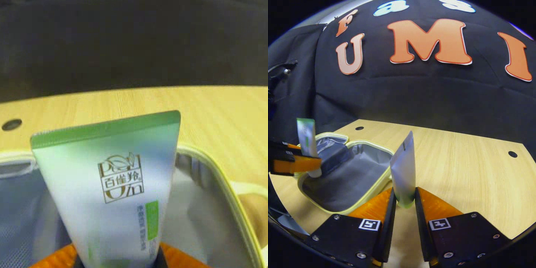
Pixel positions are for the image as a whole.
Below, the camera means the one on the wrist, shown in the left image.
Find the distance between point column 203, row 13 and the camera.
Roughly 49.9 centimeters

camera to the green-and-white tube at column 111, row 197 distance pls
Roughly 7.8 centimeters

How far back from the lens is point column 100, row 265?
Roughly 9.8 centimeters

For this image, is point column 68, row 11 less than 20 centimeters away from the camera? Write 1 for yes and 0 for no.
0

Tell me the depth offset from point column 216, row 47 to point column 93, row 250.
Roughly -49.5 centimeters

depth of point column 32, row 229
Roughly 25.5 centimeters

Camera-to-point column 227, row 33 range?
Roughly 55.2 centimeters

